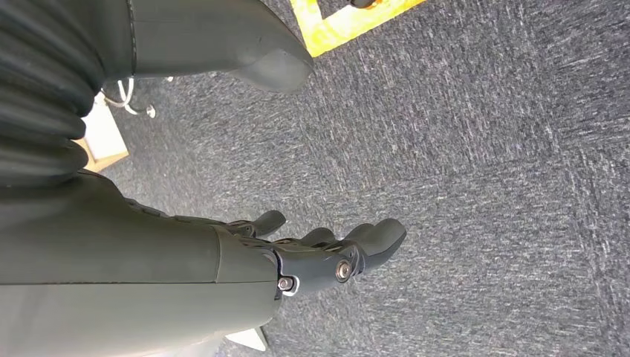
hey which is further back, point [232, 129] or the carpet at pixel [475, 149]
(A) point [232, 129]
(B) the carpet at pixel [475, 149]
(A) point [232, 129]

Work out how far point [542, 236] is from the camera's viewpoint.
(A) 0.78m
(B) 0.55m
(B) 0.55m

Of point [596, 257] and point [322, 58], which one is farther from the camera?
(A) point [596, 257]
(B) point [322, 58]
(B) point [322, 58]

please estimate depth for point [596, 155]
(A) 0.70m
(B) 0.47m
(B) 0.47m

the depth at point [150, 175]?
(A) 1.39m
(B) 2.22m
(A) 1.39m

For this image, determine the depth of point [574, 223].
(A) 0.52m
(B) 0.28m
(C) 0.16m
(A) 0.52m

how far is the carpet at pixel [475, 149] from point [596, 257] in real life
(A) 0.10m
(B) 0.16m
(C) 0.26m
(C) 0.26m

